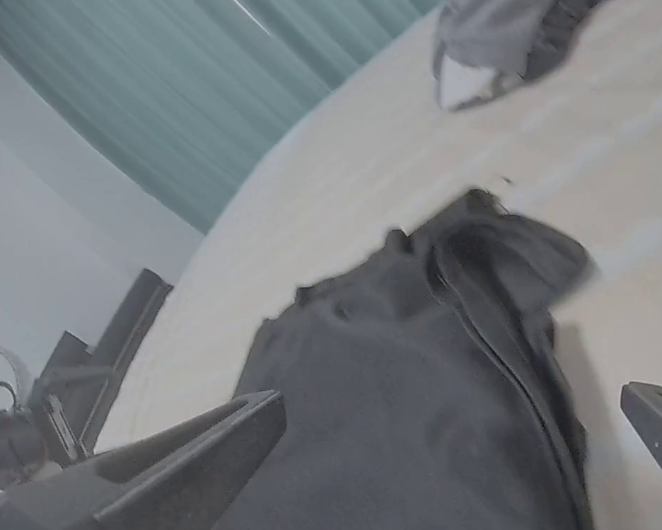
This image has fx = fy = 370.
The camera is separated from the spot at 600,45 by 21.3 cm.
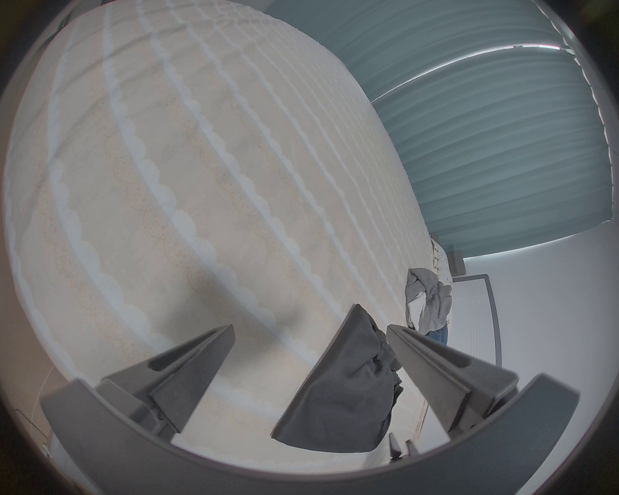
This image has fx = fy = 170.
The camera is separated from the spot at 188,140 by 12.5 cm.
